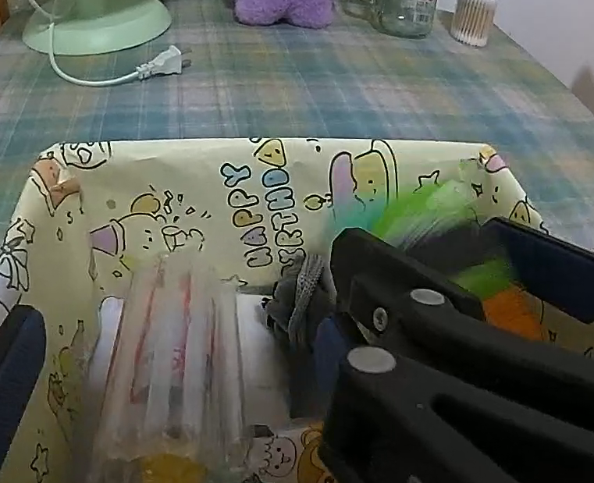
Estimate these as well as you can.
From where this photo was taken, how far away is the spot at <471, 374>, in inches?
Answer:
2.9 inches or so.
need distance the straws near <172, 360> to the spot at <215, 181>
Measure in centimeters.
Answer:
Roughly 7.1 centimeters in a straight line.
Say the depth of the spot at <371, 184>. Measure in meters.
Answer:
0.200 meters.
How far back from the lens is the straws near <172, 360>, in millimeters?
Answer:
Roughly 150 millimeters.
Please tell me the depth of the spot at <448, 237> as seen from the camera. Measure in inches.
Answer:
Estimated at 5.3 inches.
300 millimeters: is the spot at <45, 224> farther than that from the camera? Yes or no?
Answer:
no
